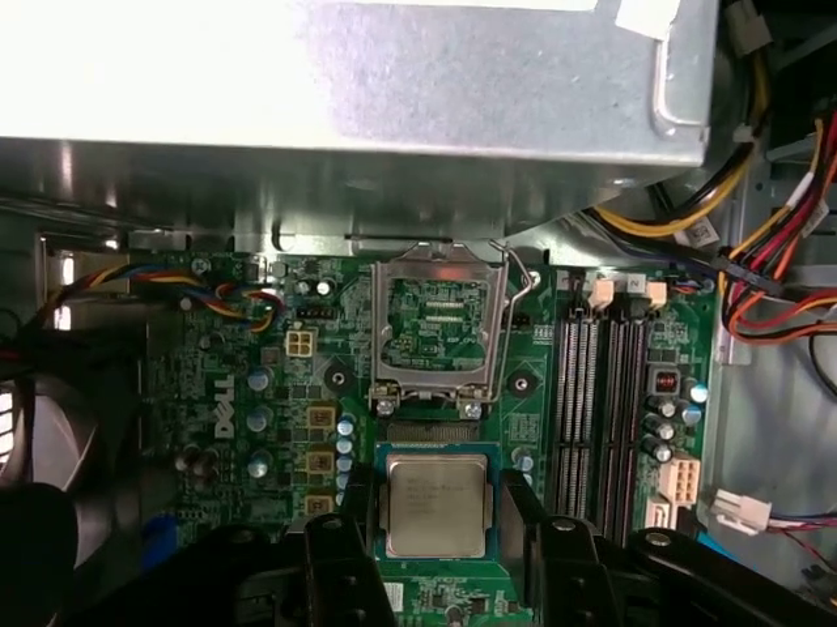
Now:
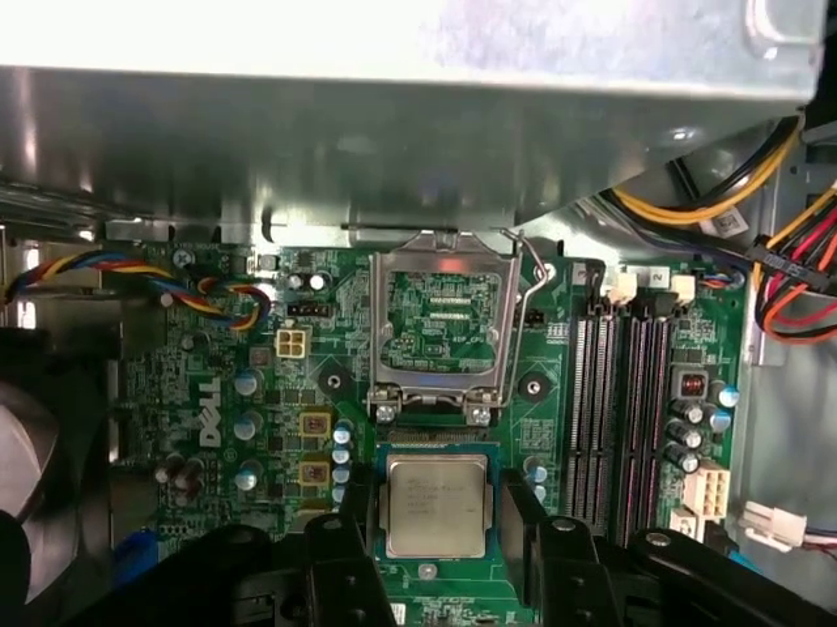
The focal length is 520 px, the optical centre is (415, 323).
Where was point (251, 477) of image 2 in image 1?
[262, 466]
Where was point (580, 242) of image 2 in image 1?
[564, 251]
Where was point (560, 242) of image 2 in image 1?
[546, 251]
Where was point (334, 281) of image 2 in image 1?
[338, 287]
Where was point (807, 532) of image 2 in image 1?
[771, 517]
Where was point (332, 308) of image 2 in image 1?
[337, 311]
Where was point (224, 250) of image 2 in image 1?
[237, 258]
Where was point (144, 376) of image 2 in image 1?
[164, 374]
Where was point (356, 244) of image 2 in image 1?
[358, 253]
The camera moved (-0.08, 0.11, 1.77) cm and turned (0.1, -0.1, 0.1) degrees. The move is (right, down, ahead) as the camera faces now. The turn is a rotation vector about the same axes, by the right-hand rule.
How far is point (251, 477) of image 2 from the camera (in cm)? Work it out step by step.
Match in image 1: (262, 466)
Lens distortion: small
With the camera's turn undone = (262, 466) rotated by (-0.1, 0.1, -0.1) degrees = (263, 467)
Parallax in x = 263 - 251 = 12 px
Pixels from centre = 263 - 415 = -152 px
Depth = (focal length * move right - pixels from centre * move ahead) / parallax = (520 * (-0.08) - (-152) * 1.77) / 12 = (-41.6 - (-269.04)) / 12 = 227.44 / 12 = 19.0 cm
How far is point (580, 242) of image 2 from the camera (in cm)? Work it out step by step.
Match in image 1: (564, 251)
Lens distortion: small
With the camera's turn undone = (564, 251) rotated by (-0.1, 0.1, -0.1) degrees = (565, 252)
Parallax in x = 565 - 580 = -15 px
Pixels from centre = 565 - 415 = 150 px
Depth = (focal length * move right - pixels from centre * move ahead) / parallax = (520 * (-0.08) - 150 * 1.77) / (-15) = (-41.6 - 265.5) / (-15) = -307.1 / (-15) = 20.5 cm
